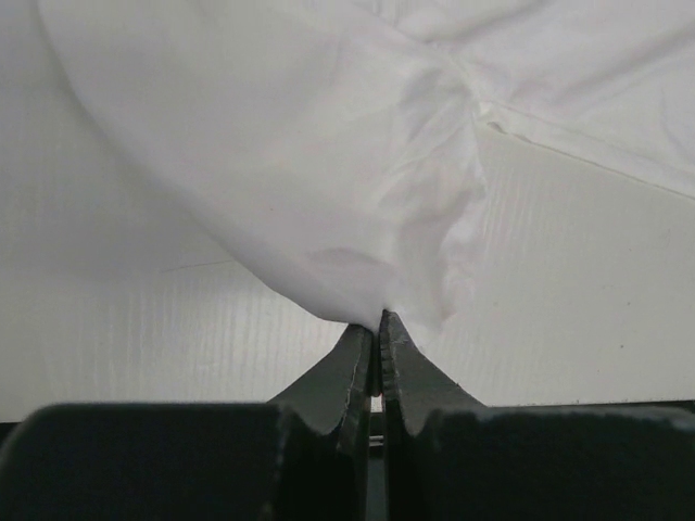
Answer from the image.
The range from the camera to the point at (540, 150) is 24.2 cm.
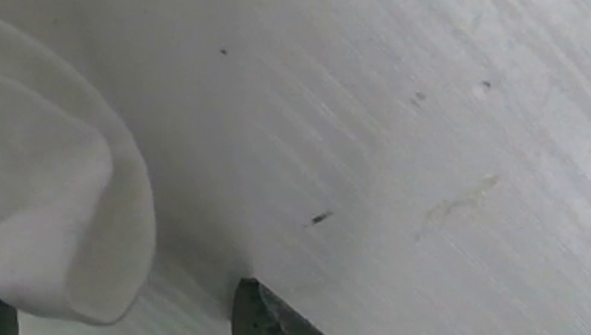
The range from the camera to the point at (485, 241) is 14.8 cm.
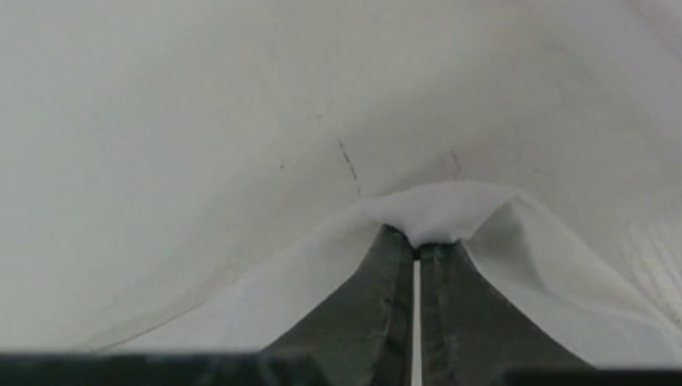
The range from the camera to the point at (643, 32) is 21.0 cm.
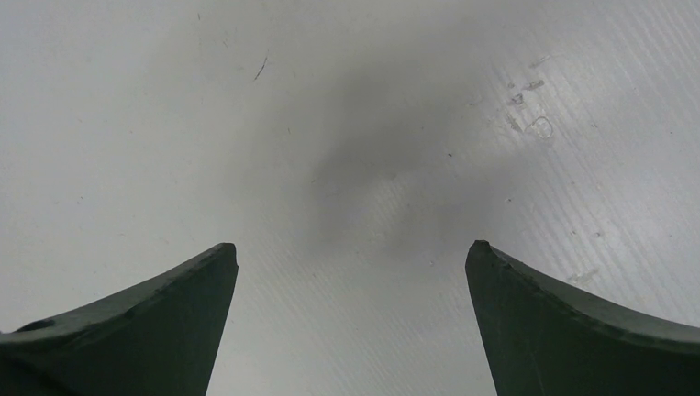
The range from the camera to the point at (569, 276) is 19.5 cm.
